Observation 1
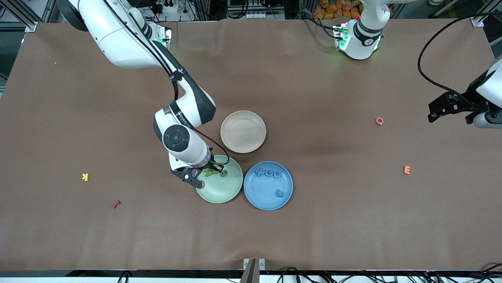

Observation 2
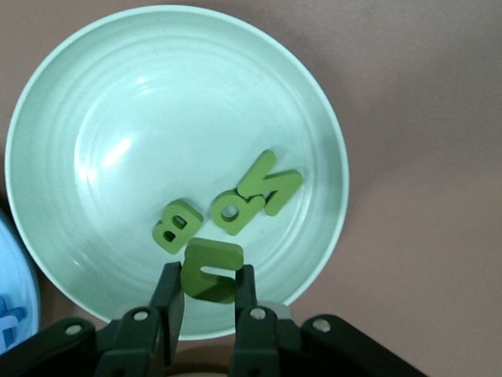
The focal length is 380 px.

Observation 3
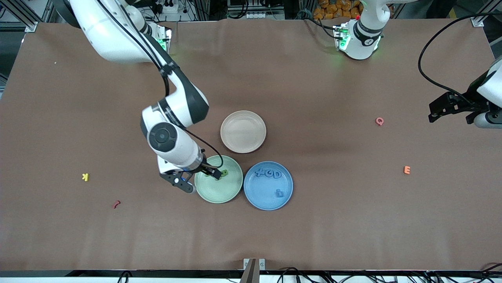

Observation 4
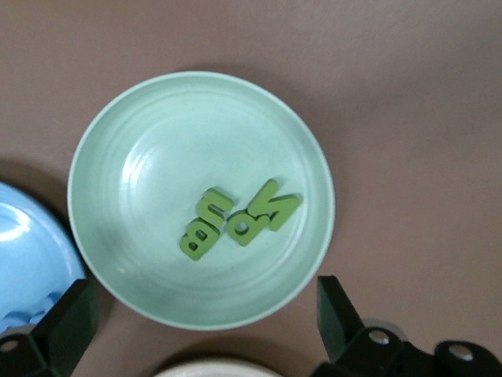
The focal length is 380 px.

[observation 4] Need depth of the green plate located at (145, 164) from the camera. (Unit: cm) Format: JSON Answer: {"value_cm": 29.8}
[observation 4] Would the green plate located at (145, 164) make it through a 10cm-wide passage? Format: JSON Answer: {"value": false}
